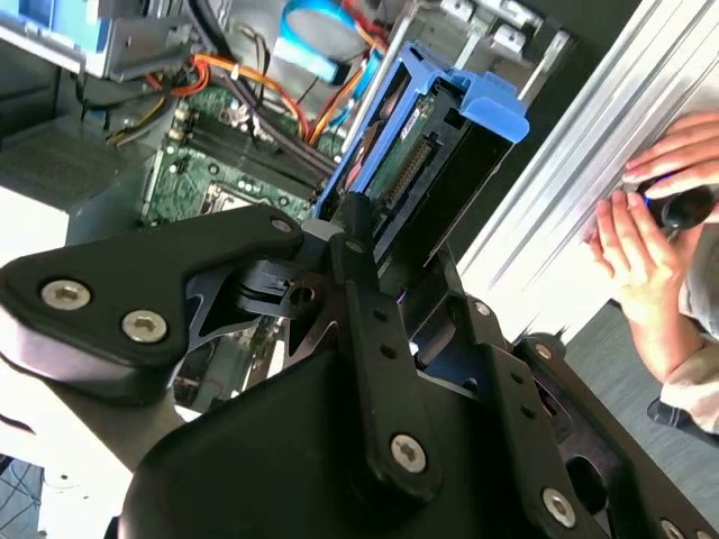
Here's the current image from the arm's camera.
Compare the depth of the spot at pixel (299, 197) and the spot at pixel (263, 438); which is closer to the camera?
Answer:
the spot at pixel (263, 438)
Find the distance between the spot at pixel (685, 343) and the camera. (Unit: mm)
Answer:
491 mm
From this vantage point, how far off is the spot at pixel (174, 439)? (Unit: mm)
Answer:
60 mm
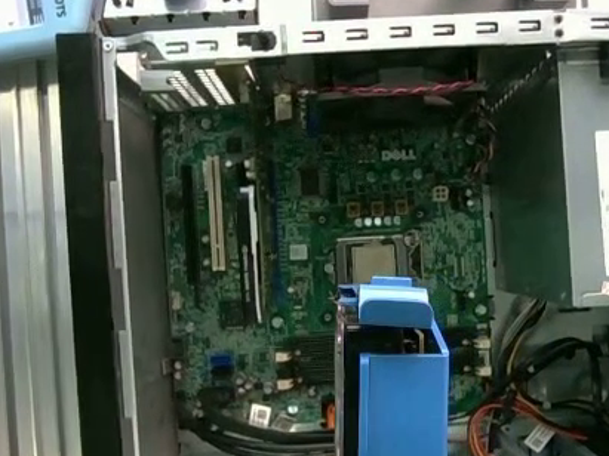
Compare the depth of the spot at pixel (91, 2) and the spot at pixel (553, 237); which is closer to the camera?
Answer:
the spot at pixel (553, 237)
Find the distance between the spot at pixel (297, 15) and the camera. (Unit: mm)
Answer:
475 mm
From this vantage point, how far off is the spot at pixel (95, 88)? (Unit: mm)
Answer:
305 mm
